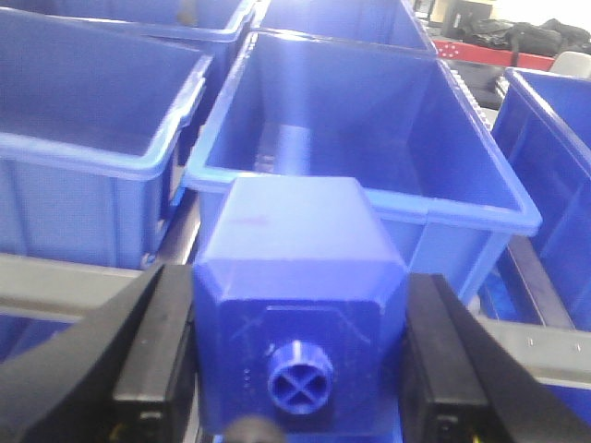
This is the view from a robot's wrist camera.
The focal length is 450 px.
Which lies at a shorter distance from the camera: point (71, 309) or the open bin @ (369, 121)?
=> Point (71, 309), by the look of it.
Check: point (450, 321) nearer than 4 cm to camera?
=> no
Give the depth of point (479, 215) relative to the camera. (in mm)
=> The depth is 451 mm.
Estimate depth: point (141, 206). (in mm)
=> Somewhere near 470 mm.
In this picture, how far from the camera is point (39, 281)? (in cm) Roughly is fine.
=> Its depth is about 51 cm.
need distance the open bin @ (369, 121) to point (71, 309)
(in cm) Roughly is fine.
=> Looks like 61 cm.
